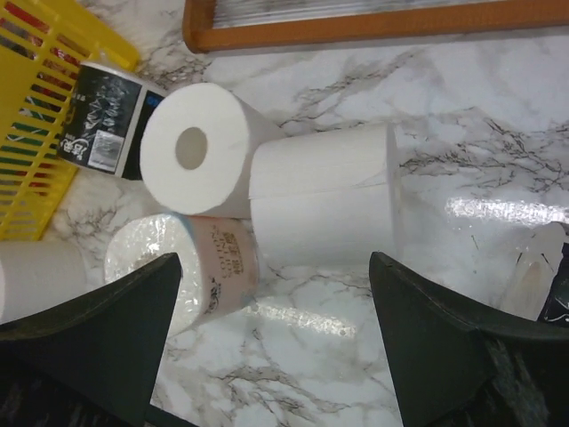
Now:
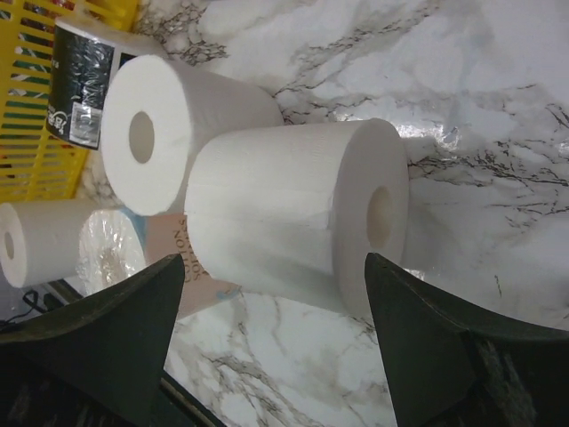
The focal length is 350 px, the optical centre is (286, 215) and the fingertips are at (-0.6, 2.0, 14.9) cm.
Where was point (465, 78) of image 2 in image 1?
[429, 105]
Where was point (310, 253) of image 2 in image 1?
[373, 204]
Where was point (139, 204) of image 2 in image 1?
[186, 204]
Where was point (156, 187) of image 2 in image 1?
[209, 186]
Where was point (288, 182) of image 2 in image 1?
[347, 159]
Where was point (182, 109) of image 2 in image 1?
[240, 121]
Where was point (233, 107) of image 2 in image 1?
[263, 127]
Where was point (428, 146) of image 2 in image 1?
[410, 152]
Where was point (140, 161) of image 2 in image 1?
[188, 168]
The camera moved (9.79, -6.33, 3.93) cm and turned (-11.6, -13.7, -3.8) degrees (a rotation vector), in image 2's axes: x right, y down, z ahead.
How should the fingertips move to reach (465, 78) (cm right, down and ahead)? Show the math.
In image 1: (429, 105)
Lens distortion: small
Corrected for the turn = (429, 105) rotated by (11.6, 13.7, 3.8) degrees = (573, 11)
Parallax in x = 573 - 465 = 108 px
Pixels from centre = 573 - 286 = 287 px
Depth = (focal length · move right - pixels from centre · move ahead) / parallax = (350 · 9.79 - 287 · 3.93) / 108 = (3426.5 - 1127.91) / 108 = 2298.59 / 108 = 21.3 cm
Right of the camera = (x - centre x) · depth / focal length = (465 - 286) · 21.3 / 350 = 10.9 cm
Down from the camera = (y - centre y) · depth / focal length = (78 - 215) · 21.3 / 350 = -8.3 cm
Offset = (right, down, depth) - fingertips = (10.9, -8.3, 21.3) - (-0.6, 2.0, 14.9) = (11.5, -10.3, 6.4) cm
Between the fingers? no
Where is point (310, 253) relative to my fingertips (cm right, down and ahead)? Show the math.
In image 1: (373, 204)
Lens distortion: small
Corrected for the turn = (373, 204) rotated by (11.6, 13.7, 3.8) degrees = (477, 136)
Parallax in x = 477 - 310 = 167 px
Pixels from centre = 477 - 286 = 191 px
Depth = (focal length · move right - pixels from centre · move ahead) / parallax = (350 · 9.79 - 191 · 3.93) / 167 = (3426.5 - 750.63) / 167 = 2675.87 / 167 = 16.0 cm
Right of the camera = (x - centre x) · depth / focal length = (310 - 286) · 16.0 / 350 = 1.1 cm
Down from the camera = (y - centre y) · depth / focal length = (253 - 215) · 16.0 / 350 = 1.7 cm
Offset = (right, down, depth) - fingertips = (1.1, 1.7, 16.0) - (-0.6, 2.0, 14.9) = (1.7, -0.3, 1.1) cm
Between the fingers? maybe
